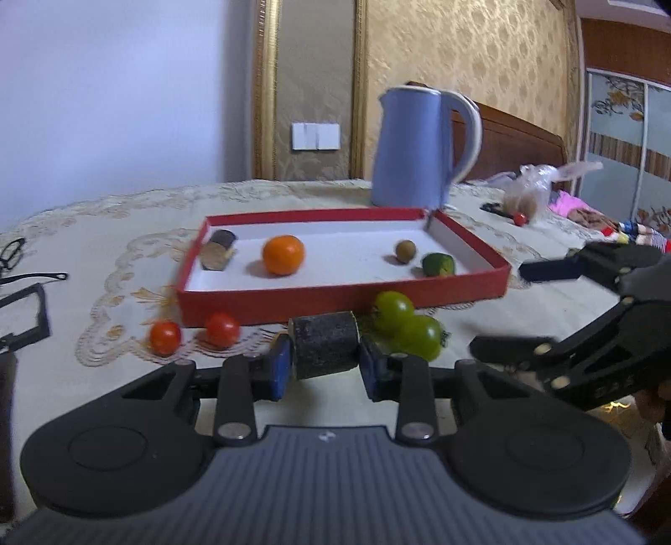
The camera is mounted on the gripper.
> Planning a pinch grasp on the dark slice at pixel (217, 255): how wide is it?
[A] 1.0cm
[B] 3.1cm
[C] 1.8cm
[B]
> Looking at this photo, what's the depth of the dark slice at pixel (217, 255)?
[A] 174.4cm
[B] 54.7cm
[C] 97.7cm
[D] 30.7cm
[D]
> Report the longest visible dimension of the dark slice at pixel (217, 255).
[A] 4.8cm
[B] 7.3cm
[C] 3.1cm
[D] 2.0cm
[A]
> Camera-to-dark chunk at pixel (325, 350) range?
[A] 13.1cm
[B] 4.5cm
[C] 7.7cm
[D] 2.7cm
[A]
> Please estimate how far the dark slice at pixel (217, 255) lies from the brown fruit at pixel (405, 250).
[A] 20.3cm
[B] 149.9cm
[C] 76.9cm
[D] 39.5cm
[A]
